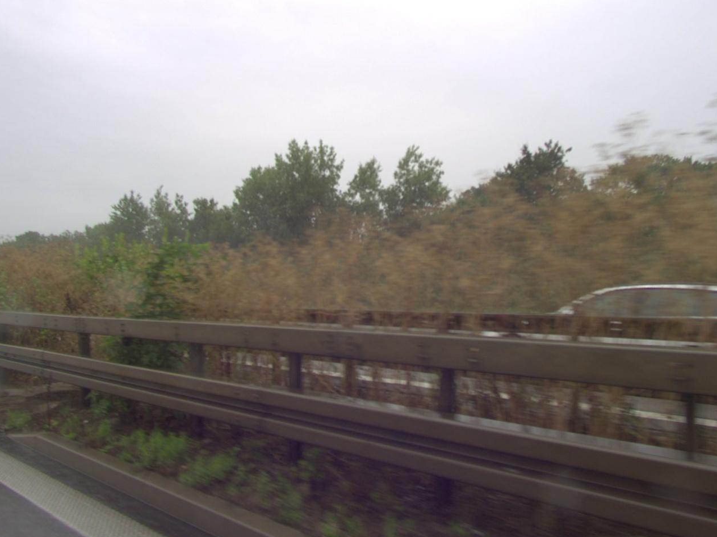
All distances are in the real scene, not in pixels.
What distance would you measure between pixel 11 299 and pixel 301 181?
3324 cm

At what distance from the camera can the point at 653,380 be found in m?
2.51

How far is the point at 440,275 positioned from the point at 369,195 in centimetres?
3467

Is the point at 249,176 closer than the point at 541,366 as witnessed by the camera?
No

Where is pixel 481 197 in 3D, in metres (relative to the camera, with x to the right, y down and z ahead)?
(7.02, -3.96, 32.52)

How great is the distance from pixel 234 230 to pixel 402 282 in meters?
41.9

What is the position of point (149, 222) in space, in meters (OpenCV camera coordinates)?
(-21.86, -4.73, 58.87)

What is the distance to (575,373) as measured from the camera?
271 centimetres

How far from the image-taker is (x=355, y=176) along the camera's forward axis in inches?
1521

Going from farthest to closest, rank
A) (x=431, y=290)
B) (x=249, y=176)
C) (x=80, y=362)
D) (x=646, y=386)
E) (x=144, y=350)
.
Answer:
1. (x=249, y=176)
2. (x=80, y=362)
3. (x=144, y=350)
4. (x=431, y=290)
5. (x=646, y=386)

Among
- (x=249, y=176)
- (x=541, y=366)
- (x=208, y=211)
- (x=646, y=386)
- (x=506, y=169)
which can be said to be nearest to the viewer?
(x=646, y=386)

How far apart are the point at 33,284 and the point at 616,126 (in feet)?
29.8

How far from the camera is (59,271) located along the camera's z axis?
982 cm

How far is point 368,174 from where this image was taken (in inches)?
1521

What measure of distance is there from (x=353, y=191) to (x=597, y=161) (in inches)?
1445

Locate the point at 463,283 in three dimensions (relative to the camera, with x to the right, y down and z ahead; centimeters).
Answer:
(75, 10, 406)

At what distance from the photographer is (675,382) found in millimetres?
2444

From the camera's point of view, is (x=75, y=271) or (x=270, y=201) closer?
(x=75, y=271)

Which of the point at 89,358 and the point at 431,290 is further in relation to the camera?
the point at 89,358

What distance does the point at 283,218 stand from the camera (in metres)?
43.3

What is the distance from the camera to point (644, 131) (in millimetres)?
3356

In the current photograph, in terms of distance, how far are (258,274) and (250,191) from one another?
40.4m

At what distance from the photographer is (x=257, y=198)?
44.8m
